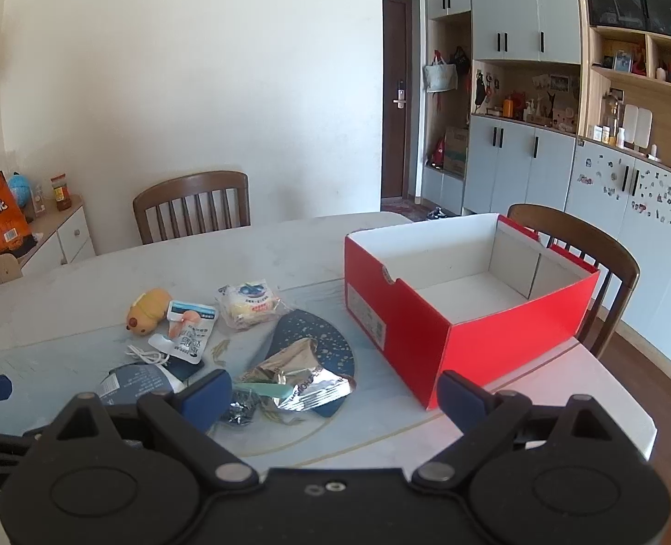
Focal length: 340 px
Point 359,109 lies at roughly 134 centimeters from the camera.
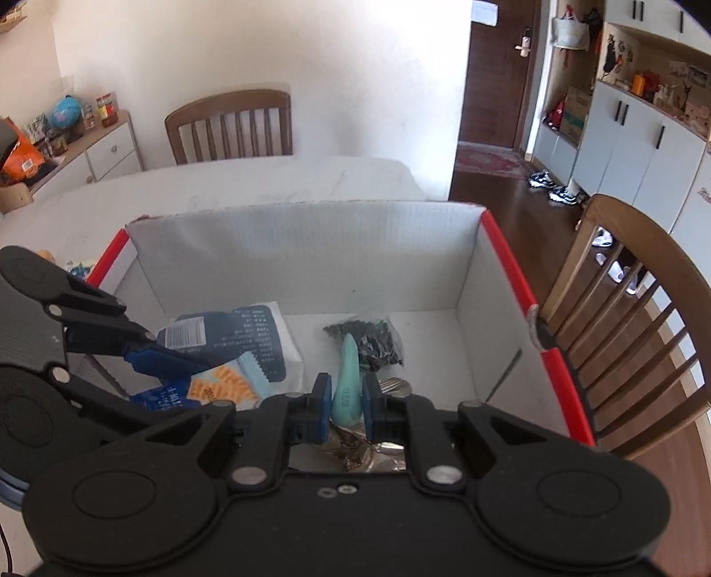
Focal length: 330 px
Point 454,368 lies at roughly 25 centimeters from the camera.
